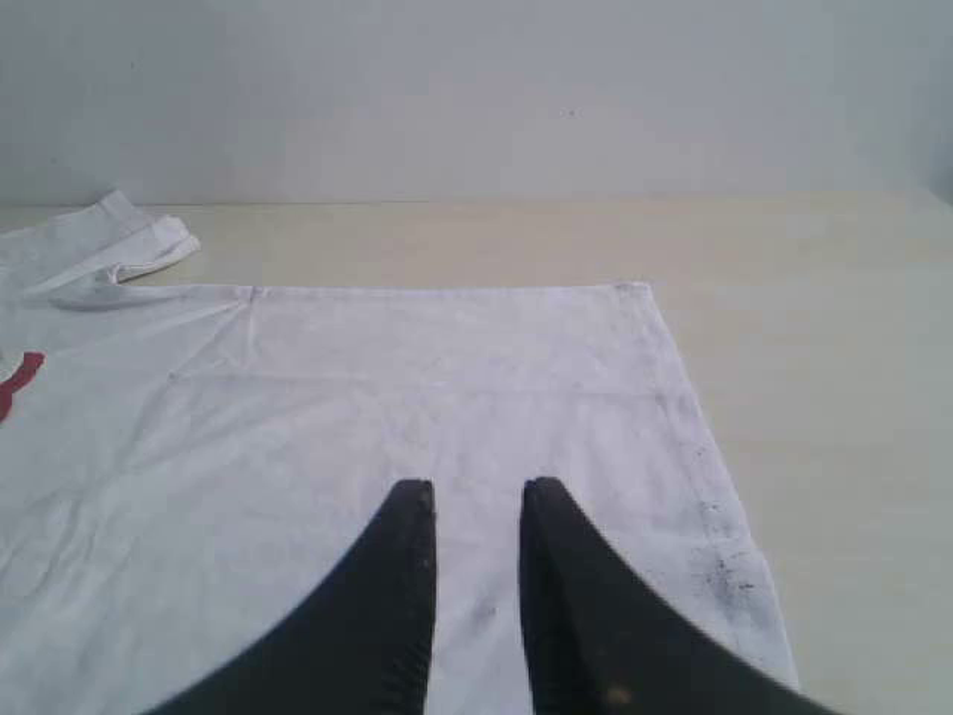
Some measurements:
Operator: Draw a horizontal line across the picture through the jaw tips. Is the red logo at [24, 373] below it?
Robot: No
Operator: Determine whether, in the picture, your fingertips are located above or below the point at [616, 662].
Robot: Above
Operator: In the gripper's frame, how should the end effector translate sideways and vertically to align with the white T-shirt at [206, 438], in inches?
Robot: Left: 5.7 inches, down: 4.9 inches
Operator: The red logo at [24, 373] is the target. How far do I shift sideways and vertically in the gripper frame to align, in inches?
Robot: Left: 10.8 inches, down: 4.4 inches
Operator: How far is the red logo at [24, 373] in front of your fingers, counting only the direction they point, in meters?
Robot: 0.321 meters
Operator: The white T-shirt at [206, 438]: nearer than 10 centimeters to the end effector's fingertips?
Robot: No
